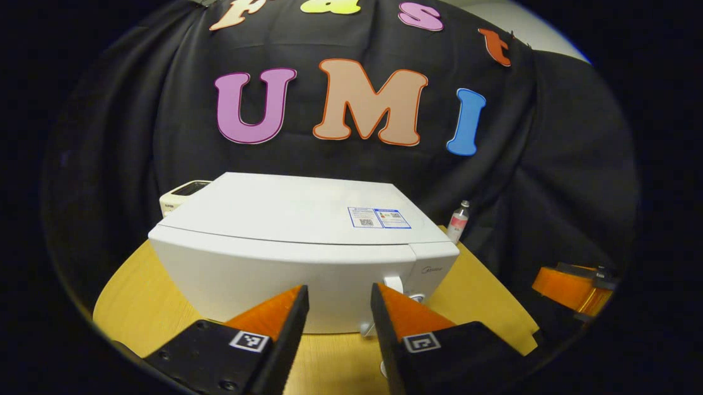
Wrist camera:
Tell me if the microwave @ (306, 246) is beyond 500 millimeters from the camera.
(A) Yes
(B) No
B
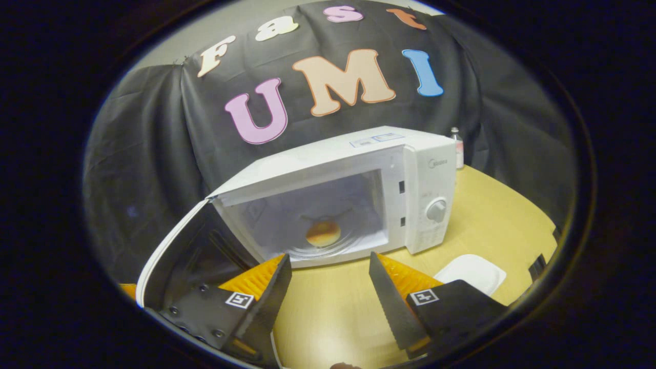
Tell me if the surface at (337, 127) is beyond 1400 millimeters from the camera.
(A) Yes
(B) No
B
